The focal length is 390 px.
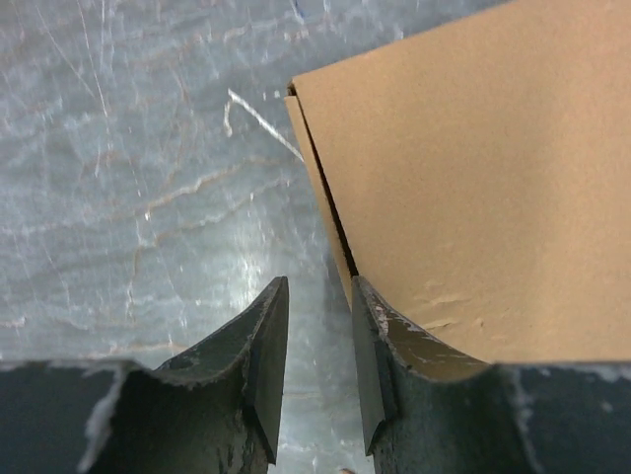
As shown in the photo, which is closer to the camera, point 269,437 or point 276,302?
point 269,437

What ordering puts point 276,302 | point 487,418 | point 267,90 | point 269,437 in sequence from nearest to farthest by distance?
point 487,418, point 269,437, point 276,302, point 267,90

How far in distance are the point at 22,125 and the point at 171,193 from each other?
3.90 inches

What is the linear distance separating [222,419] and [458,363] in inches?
1.67

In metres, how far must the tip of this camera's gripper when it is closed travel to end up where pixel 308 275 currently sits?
0.073

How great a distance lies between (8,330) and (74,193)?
0.093 m

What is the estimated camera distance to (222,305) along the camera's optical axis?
0.224 m

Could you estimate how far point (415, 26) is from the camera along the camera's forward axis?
0.216 metres

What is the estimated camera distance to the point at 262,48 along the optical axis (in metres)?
0.220

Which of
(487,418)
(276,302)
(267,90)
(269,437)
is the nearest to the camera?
(487,418)

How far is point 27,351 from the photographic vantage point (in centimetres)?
23.0

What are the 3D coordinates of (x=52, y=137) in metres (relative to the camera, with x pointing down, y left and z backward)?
(-0.059, 0.160, -0.226)

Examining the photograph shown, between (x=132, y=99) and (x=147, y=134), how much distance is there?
0.023 meters

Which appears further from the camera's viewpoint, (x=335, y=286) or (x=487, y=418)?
(x=335, y=286)

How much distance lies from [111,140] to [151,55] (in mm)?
55

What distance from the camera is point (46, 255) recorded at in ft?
0.748

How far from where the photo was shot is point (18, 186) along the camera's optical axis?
22.8 centimetres

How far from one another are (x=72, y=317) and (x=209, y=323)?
3.30 inches

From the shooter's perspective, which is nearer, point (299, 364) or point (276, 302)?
point (276, 302)

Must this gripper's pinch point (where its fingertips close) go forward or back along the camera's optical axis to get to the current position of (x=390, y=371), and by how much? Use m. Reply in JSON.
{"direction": "back", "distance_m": 0.083}

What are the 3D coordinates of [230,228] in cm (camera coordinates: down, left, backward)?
(-0.5, 5.3, -22.3)

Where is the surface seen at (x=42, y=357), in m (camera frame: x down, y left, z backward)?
(0.073, 0.168, -0.229)

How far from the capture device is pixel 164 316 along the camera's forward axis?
0.741 ft

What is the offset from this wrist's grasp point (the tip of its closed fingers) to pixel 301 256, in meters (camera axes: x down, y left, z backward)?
(-0.008, 0.009, -0.073)

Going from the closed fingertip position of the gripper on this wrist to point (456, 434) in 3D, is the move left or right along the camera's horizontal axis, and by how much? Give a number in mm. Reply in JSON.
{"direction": "right", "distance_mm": 17}

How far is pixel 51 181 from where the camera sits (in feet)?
0.744

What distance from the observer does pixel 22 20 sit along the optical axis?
8.86 inches
